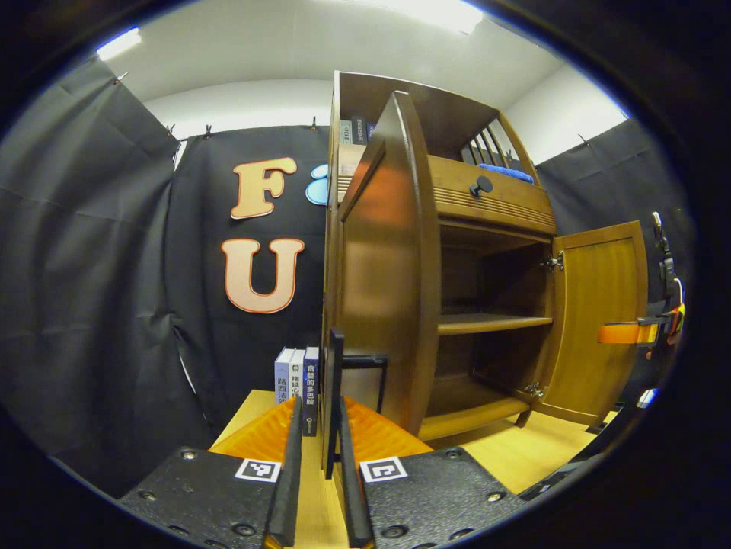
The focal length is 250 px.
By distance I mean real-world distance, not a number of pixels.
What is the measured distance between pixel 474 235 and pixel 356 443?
1.745 ft

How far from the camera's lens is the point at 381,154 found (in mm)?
175

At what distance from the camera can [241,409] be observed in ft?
1.92

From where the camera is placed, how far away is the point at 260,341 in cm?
81.6

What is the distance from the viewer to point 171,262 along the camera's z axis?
0.69 meters

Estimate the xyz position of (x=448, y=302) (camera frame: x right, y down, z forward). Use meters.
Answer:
(0.284, 0.103, 0.786)

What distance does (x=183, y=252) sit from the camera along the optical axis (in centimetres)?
72.7

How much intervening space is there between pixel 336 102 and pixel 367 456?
657 millimetres

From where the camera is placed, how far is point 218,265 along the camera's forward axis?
0.79 m

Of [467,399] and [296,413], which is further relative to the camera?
[467,399]

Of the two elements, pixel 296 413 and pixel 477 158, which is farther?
pixel 477 158

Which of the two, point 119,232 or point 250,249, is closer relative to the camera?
point 119,232

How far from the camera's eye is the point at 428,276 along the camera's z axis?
11.7 centimetres

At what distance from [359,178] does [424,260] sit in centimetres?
16.8

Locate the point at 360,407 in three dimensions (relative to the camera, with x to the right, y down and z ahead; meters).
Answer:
(0.001, 0.085, 0.120)

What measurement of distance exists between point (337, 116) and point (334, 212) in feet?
0.92

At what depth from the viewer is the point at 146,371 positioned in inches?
19.35

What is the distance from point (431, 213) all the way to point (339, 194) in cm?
29.2

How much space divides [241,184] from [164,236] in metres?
0.39

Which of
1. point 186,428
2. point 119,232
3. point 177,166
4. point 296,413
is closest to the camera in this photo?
point 296,413

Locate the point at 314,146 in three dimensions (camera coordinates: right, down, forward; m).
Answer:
(-0.190, -0.610, 0.879)

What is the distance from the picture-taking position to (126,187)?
45.7 centimetres

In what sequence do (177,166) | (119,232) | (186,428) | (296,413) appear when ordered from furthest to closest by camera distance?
(177,166), (186,428), (119,232), (296,413)
